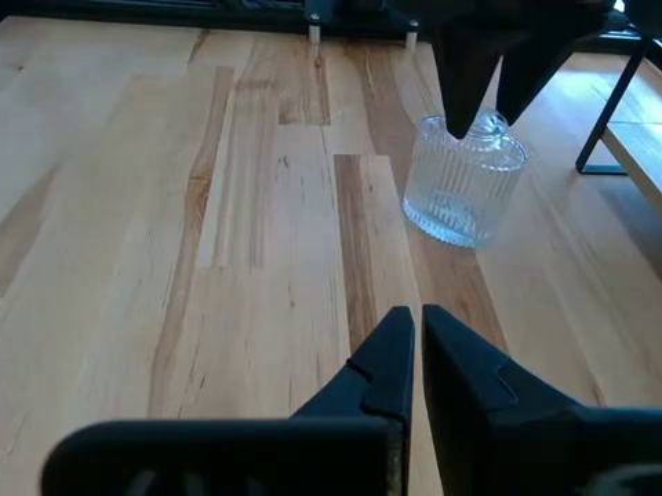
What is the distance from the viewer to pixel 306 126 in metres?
0.380

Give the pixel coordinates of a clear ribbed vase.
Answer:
[466, 179]

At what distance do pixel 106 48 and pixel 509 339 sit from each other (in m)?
0.450

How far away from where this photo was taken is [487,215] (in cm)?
28.0

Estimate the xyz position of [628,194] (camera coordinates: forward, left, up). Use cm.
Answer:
(33.8, -24.0, 4.3)

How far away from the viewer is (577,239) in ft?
0.991

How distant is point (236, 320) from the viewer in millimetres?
249

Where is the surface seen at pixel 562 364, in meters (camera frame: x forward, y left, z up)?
(0.235, -0.127, -0.064)

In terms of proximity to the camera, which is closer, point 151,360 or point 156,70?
point 151,360

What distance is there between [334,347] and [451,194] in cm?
11.9

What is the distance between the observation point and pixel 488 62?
203 millimetres

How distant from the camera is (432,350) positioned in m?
0.083

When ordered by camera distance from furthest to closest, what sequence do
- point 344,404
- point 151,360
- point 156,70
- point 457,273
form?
point 156,70 > point 457,273 > point 151,360 > point 344,404

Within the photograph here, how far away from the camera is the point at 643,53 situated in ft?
0.935

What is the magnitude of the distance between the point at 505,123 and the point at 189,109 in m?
0.259

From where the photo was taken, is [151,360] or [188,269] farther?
[188,269]

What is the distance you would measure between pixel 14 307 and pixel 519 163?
29.3cm

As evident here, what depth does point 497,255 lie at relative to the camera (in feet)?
0.947
